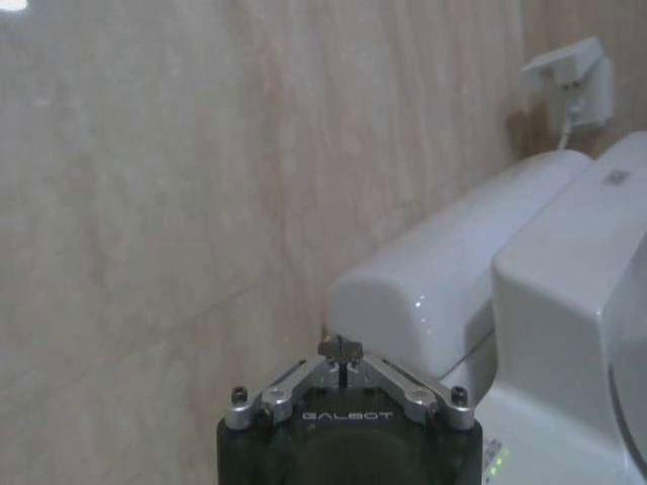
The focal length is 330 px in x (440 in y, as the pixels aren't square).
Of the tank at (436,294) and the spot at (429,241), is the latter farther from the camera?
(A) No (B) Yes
B
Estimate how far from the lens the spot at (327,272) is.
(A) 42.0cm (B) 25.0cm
A
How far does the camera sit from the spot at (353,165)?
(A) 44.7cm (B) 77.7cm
A
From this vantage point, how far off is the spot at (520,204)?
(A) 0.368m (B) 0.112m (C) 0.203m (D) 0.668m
A
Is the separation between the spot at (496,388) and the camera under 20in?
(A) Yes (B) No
A
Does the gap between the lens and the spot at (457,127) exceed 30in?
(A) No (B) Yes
A
